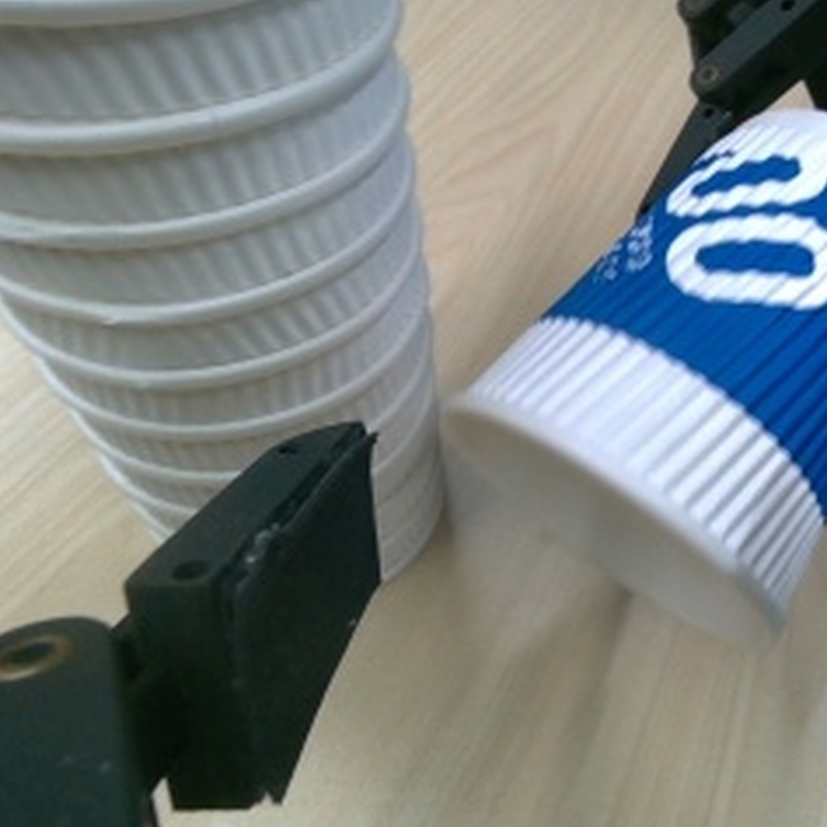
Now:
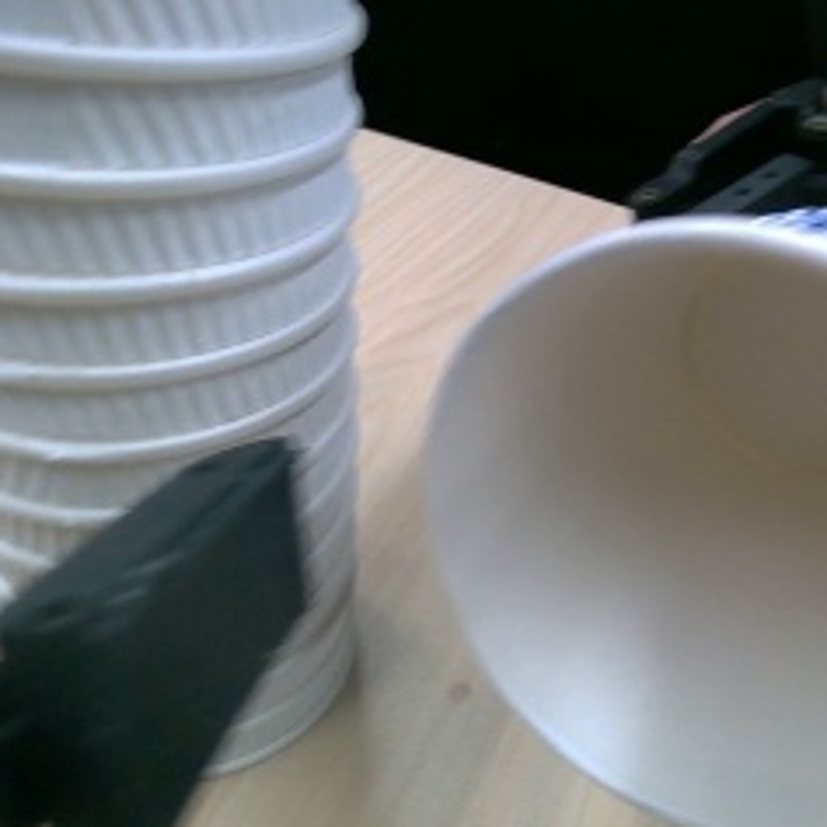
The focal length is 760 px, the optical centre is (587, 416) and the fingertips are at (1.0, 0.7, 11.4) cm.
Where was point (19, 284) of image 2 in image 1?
[32, 133]
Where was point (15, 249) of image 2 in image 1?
[18, 96]
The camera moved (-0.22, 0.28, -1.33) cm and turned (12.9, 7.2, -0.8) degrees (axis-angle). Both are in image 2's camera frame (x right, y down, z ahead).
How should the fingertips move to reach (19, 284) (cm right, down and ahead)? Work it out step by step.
Match in image 1: (32, 133)
Lens distortion: small
Without the rotation = (32, 133) rotated by (-12.9, -7.2, 0.8) degrees = (-86, 288)
Disparity in x = -86 - 19 = -105 px
Pixels from centre = -86 - 587 = -673 px
Depth = (focal length * move right - pixels from centre * move ahead) / disparity = (760 * (-0.22) - (-673) * (-1.33)) / (-105) = (-167.2 - 895.09) / (-105) = -1062.29 / (-105) = 10.1 cm
Right of the camera = (x - centre x) * depth / focal length = (19 - 587) * 10.1 / 760 = -7.5 cm
Down from the camera = (y - centre y) * depth / focal length = (284 - 416) * 10.1 / 760 = -1.8 cm
From the fingertips = (right, down, depth) - fingertips = (-7.5, -1.8, 10.1) - (1.0, 0.7, 11.4) = (-8.5, -2.5, -1.3) cm
Between the fingers? no
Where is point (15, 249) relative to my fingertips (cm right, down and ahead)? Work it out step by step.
Match in image 1: (18, 96)
Lens distortion: small
Without the rotation = (18, 96) rotated by (-12.9, -7.2, 0.8) degrees = (-94, 252)
Disparity in x = -94 - 15 = -109 px
Pixels from centre = -94 - 587 = -681 px
Depth = (focal length * move right - pixels from centre * move ahead) / disparity = (760 * (-0.22) - (-681) * (-1.33)) / (-109) = (-167.2 - 905.73) / (-109) = -1072.93 / (-109) = 9.8 cm
Right of the camera = (x - centre x) * depth / focal length = (15 - 587) * 9.8 / 760 = -7.4 cm
Down from the camera = (y - centre y) * depth / focal length = (249 - 416) * 9.8 / 760 = -2.2 cm
From the fingertips = (right, down, depth) - fingertips = (-7.4, -2.2, 9.8) - (1.0, 0.7, 11.4) = (-8.4, -2.9, -1.6) cm
Between the fingers? no
